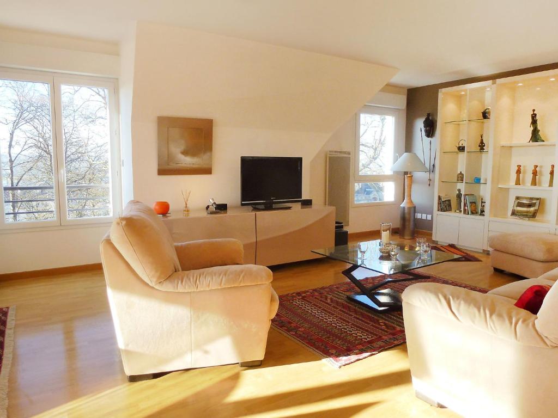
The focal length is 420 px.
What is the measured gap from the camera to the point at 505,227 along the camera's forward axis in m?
5.40

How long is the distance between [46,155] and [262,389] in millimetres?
3582

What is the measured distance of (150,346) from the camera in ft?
7.68

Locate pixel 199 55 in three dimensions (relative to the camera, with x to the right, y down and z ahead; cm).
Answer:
(-77, -148, 407)

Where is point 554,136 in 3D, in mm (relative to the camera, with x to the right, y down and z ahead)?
(3444, -910, 5258)

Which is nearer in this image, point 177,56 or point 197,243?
point 197,243

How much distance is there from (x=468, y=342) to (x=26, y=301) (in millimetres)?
3526

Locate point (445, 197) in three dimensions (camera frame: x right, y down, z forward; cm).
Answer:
(246, -17, 622)

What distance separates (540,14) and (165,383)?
13.1 ft

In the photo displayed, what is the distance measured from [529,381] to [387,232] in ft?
7.01

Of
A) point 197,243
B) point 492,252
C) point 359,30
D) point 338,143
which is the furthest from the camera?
point 338,143

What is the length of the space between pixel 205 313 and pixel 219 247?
787 millimetres

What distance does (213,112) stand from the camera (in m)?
4.67

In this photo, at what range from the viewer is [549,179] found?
5.27m

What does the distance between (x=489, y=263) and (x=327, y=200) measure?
2265mm

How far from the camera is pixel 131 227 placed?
2215 millimetres

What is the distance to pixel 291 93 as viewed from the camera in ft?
16.1

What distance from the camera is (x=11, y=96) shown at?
4.23m

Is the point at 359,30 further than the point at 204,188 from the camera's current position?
No

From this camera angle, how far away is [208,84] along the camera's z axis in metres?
4.37

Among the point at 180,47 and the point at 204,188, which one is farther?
the point at 204,188

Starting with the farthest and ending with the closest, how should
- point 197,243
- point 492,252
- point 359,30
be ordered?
point 492,252, point 359,30, point 197,243

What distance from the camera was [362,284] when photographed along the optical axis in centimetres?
387
